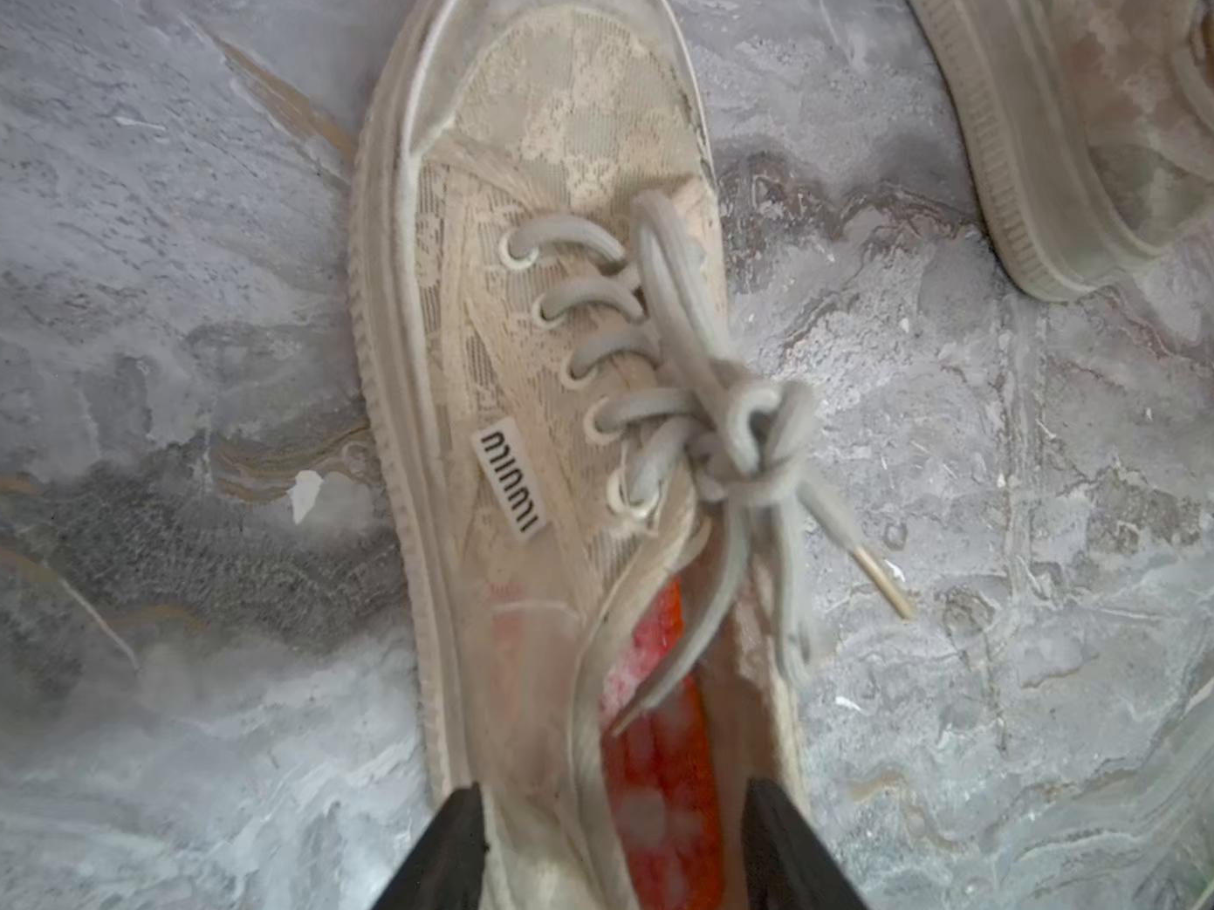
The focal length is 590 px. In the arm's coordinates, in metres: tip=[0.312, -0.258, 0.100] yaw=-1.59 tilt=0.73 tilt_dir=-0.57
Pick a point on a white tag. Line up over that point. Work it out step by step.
White tag: at (499, 447)
Going straight down, the gripper lands at: (594, 789)
Gap right in the image ≈ -0.012 m
Gap up in the image ≈ 0.060 m
Image right, in the arm's axes = (cos(yaw), sin(yaw)) = (cos(-1.59), sin(-1.59)) = (-0.019, -1.000)
Image up, in the arm's axes = (-sin(yaw), cos(yaw)) = (1.000, -0.019)
Move = gap right × image right + gap up × image up = -0.012 × (-0.019, -1.000) + 0.060 × (1.000, -0.019) = (0.060, 0.011) m
Goal = tip + move = (0.312, -0.258) + (0.060, 0.011) = (0.372, -0.247) m
Distance to move = √(0.060² + 0.011²) = 0.061 m
Already lined up (within 0.02 m)? 0.061 ≥ 0.02, so no
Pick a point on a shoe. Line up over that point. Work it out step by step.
Shoe: at (1115, 126)
Going straight down, the gripper lands at: (594, 789)
Gap right in the image ≈ 0.224 m
Gap up in the image ≈ 0.194 m
Image right, in the arm's axes = (cos(yaw), sin(yaw)) = (cos(-1.59), sin(-1.59)) = (-0.019, -1.000)
Image up, in the arm's axes = (-sin(yaw), cos(yaw)) = (1.000, -0.019)
Move = gap right × image right + gap up × image up = 0.224 × (-0.019, -1.000) + 0.194 × (1.000, -0.019) = (0.190, -0.228) m
Goal = tip + move = (0.312, -0.258) + (0.190, -0.228) = (0.502, -0.486) m
Distance to move = √(0.190² + (-0.228)²) = 0.297 m
Already lined up (within 0.02 m)? 0.297 ≥ 0.02, so no
